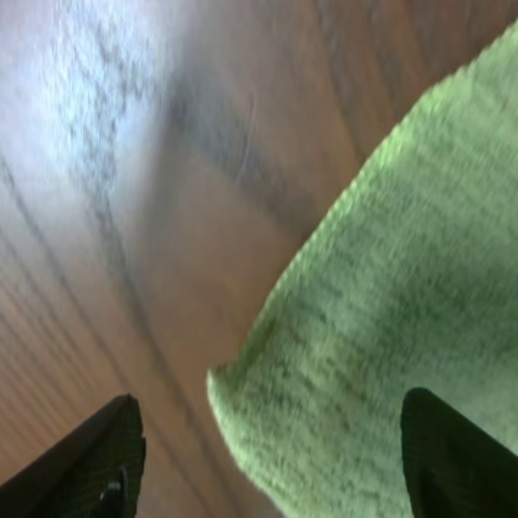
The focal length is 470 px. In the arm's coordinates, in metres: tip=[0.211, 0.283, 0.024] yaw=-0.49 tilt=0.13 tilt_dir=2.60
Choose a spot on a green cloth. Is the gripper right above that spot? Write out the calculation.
Green cloth: at (504, 279)
Where the gripper would land: (275, 354)
Error right in the image ≈ 0.049 m
Error up in the image ≈ 0.025 m
Image right, in the arm's axes = (cos(yaw), sin(yaw)) = (cos(-0.49), sin(-0.49)) = (0.882, -0.471)
Image up, in the arm's axes = (-sin(yaw), cos(yaw)) = (0.471, 0.882)
Move = error right × image right + error up × image up = 0.049 × (0.882, -0.471) + 0.025 × (0.471, 0.882) = (0.055, -0.001) m
Goal = tip + move = (0.211, 0.283) + (0.055, -0.001) = (0.266, 0.282) m
Distance to move = √(0.055² + (-0.001)²) = 0.055 m
Lined up (within 0.02 m)? 0.055 ≥ 0.02, so no
